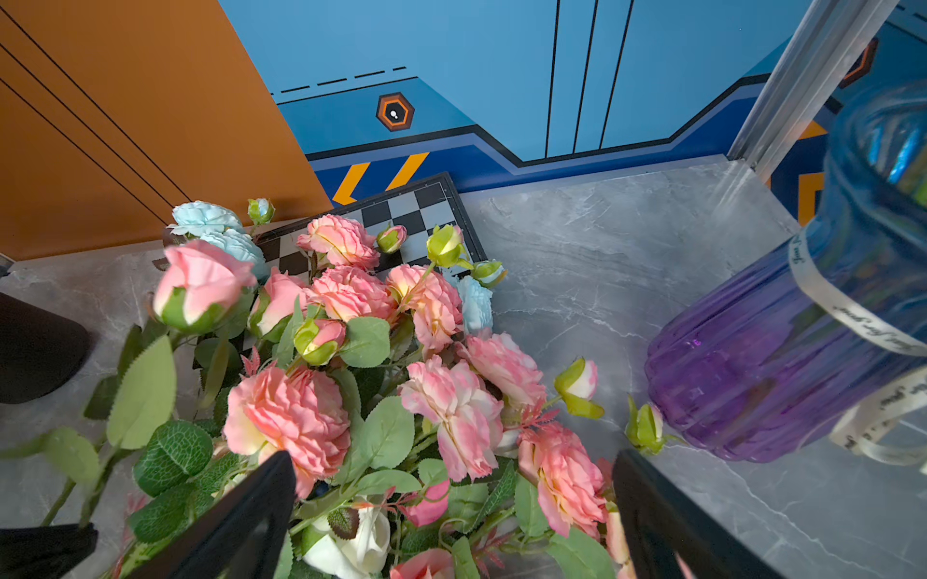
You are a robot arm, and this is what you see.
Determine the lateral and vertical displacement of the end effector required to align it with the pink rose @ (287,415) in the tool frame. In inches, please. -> Aligning the claw with the pink rose @ (287,415) in the gripper frame takes 3.6 in left and 2.1 in down.
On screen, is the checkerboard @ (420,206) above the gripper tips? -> Yes.
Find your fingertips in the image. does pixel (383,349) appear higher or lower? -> Pixel (383,349) is higher in the image.
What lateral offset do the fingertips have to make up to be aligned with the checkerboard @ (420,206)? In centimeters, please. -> Around 4.4 cm left.
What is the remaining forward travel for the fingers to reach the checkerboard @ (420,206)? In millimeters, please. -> I'd say 339 mm.
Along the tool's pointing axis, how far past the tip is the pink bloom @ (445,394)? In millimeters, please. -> 80 mm from the fingertips.
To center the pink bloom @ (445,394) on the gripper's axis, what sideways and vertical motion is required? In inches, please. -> Move the gripper 0.2 in left and 2.0 in down.
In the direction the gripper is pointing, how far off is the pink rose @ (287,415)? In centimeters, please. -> It's 6.6 cm.
